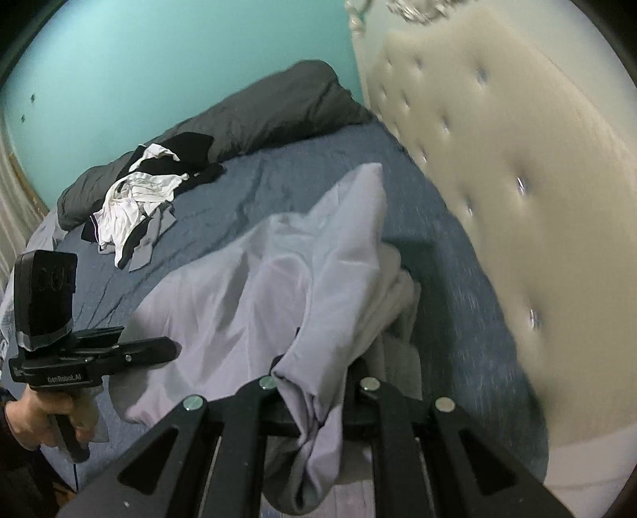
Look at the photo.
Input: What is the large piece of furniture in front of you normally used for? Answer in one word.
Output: Sleeping
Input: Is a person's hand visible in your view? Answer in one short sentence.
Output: Yes, a hand is visible at the lower left.
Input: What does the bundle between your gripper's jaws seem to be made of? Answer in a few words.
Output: Soft, light grey fabric
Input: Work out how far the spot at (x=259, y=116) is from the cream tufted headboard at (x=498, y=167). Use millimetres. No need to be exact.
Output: 781 mm.
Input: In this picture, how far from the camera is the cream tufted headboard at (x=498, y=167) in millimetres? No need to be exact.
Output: 207 mm.
